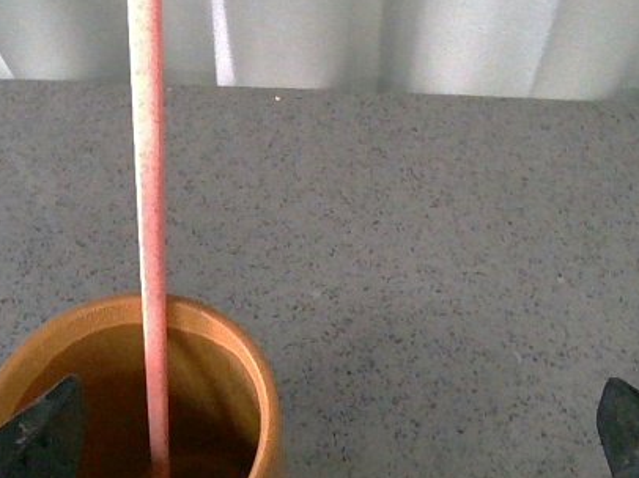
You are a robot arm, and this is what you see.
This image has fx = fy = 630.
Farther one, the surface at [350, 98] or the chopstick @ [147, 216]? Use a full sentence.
Checking the surface at [350, 98] against the chopstick @ [147, 216], the farther from the camera turns out to be the surface at [350, 98].
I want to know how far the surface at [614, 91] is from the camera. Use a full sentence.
Measured from the camera, the surface at [614, 91] is 45.3 centimetres away.
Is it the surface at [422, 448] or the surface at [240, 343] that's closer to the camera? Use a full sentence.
Of the surface at [240, 343] and the surface at [422, 448], the one nearer the lens is the surface at [240, 343].
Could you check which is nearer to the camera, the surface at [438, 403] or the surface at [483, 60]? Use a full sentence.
Looking at the surface at [438, 403] and the surface at [483, 60], what sits nearer the lens is the surface at [438, 403].
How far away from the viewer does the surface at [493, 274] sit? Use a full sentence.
Relative to the camera, the surface at [493, 274] sits at a depth of 34.7 centimetres.
